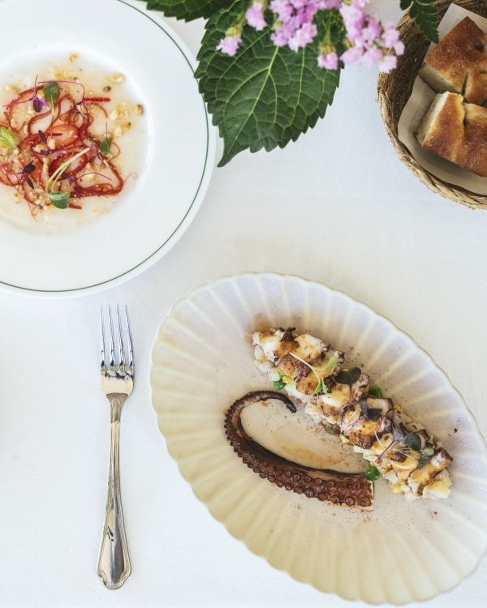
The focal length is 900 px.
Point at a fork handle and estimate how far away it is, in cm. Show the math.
Location: (114, 512)
Edges: (114, 588), (115, 394)
Size in the image = √((115 − 114)² + (588 − 394)²) = 194 px
Real size ≈ 13.7 cm
Depth = focal length × real size ÷ size in the image = 900 × 13.7 ÷ 194 = 63.6 cm
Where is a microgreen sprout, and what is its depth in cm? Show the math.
Location: (53, 181)
Edges: (52, 203), (85, 147)
Size in the image = √((85 − 52)² + (203 − 147)²) = 65 px
Real size ≈ 4.5 cm
Depth = focal length × real size ÷ size in the image = 900 × 4.5 ÷ 65 = 62.3 cm
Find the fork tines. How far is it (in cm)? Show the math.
Location: (117, 352)
Edges: (109, 305), (118, 376)
Size in the image = √((118 − 109)² + (376 − 305)²) = 72 px
Real size ≈ 5.1 cm
Depth = focal length × real size ÷ size in the image = 900 × 5.1 ÷ 72 = 63.8 cm
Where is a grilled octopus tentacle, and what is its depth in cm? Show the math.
Location: (291, 470)
Edges: (225, 417), (371, 507)
Size in the image = √((371 − 225)² + (507 − 417)²) = 172 px
Real size ≈ 11.9 cm
Depth = focal length × real size ÷ size in the image = 900 × 11.9 ÷ 172 = 62.3 cm
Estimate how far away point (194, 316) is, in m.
0.623
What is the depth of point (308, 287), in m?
0.617
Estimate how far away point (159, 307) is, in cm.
64.0
